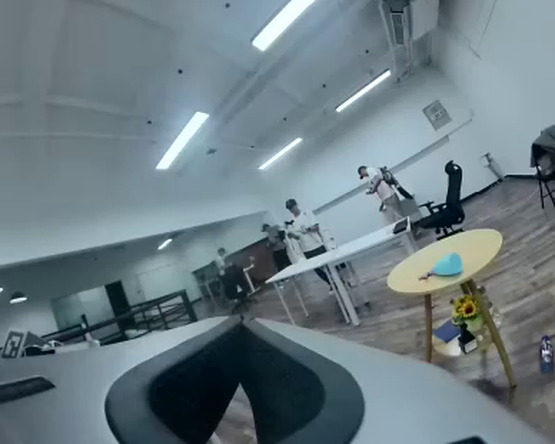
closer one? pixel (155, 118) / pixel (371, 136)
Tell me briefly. I'd say pixel (155, 118).
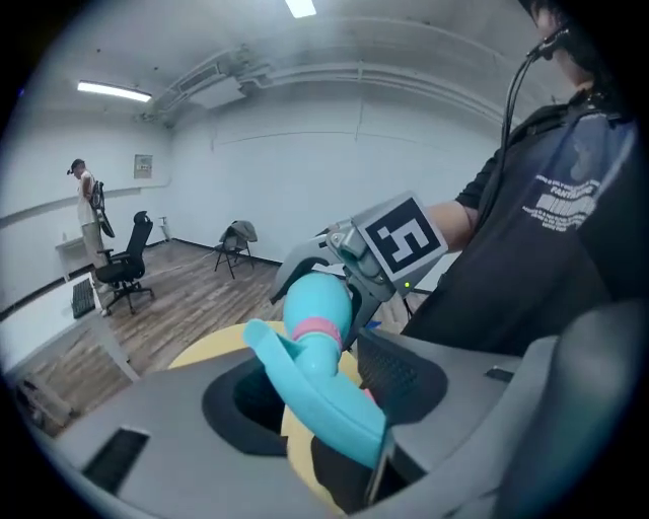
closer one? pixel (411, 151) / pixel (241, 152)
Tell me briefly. I'd say pixel (411, 151).
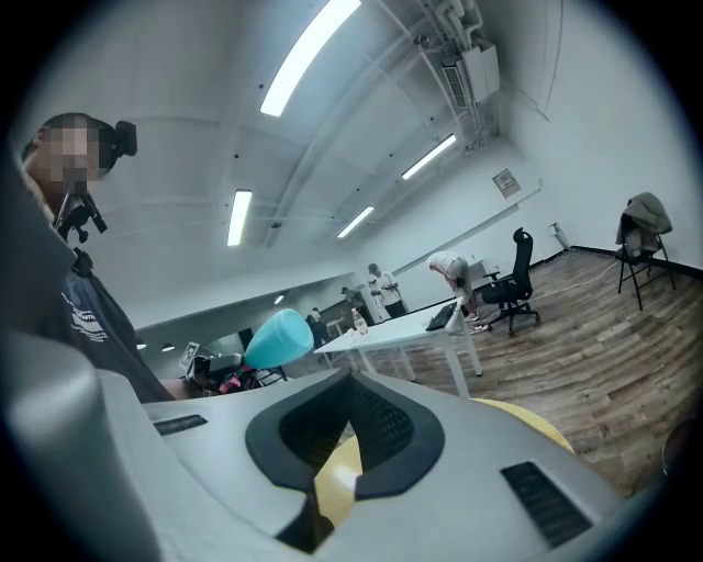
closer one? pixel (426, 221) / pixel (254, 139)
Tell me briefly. I'd say pixel (254, 139).
